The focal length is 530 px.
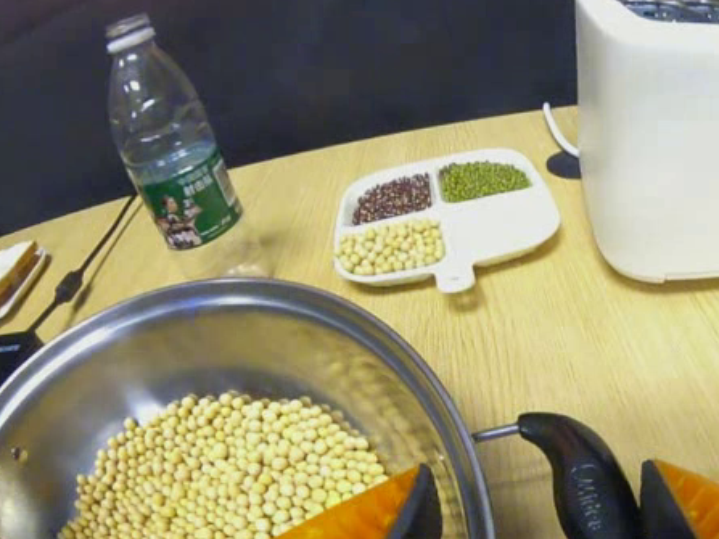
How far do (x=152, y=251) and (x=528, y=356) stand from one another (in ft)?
1.20

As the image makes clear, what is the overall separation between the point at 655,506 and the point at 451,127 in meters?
0.45

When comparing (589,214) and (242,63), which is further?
(242,63)

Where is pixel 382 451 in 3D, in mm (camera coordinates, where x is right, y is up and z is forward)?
(5, -85, 204)

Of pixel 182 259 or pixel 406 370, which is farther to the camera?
pixel 182 259

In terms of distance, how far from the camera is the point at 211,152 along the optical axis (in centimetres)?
30.4

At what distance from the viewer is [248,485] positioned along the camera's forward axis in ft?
0.70

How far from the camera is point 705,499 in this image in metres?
0.10

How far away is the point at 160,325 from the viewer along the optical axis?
254 millimetres

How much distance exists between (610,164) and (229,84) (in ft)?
1.57

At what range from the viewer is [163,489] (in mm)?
226

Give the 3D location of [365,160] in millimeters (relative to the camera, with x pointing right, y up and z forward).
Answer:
(3, 117, 484)

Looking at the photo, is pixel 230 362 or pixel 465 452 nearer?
pixel 465 452

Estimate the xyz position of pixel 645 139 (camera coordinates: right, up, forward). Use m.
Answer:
(0.122, 0.066, 0.194)

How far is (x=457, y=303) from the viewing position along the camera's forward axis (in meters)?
0.29

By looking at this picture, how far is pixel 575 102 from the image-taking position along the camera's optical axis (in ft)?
1.79

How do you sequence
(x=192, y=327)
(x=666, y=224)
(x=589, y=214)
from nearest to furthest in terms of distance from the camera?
(x=666, y=224), (x=192, y=327), (x=589, y=214)

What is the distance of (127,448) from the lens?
249 mm

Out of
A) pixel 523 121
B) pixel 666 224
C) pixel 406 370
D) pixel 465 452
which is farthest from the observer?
pixel 523 121

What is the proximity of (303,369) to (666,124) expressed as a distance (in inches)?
8.01

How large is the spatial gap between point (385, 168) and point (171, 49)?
0.32 m

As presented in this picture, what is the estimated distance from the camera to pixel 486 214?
322 millimetres

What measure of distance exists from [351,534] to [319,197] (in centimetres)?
36.2
